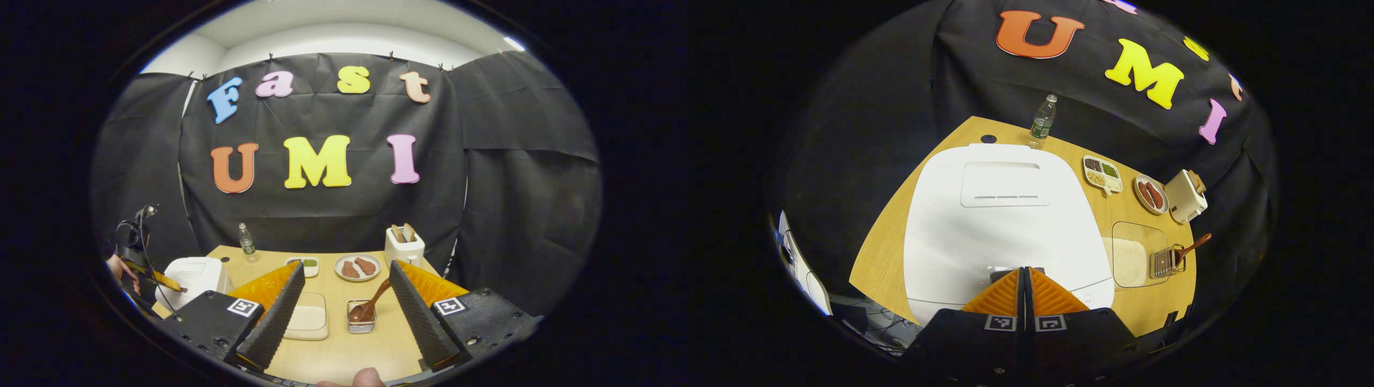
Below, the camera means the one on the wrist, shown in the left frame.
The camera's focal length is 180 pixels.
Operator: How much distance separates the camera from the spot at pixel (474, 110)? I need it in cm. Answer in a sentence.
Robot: From where the picture was taken, the spot at pixel (474, 110) is about 72.3 cm away.
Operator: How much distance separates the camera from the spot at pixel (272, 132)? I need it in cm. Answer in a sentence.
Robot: From where the picture was taken, the spot at pixel (272, 132) is about 82.5 cm away.
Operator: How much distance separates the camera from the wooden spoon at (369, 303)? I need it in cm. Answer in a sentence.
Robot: From where the picture was taken, the wooden spoon at (369, 303) is about 35.3 cm away.
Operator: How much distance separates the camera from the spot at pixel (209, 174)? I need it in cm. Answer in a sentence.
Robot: From where the picture was taken, the spot at pixel (209, 174) is about 77.2 cm away.
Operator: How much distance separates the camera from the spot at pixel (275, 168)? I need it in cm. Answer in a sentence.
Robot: From where the picture was taken, the spot at pixel (275, 168) is about 85.5 cm away.
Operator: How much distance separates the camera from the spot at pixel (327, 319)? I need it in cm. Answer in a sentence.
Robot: From where the picture was taken, the spot at pixel (327, 319) is about 38.0 cm away.
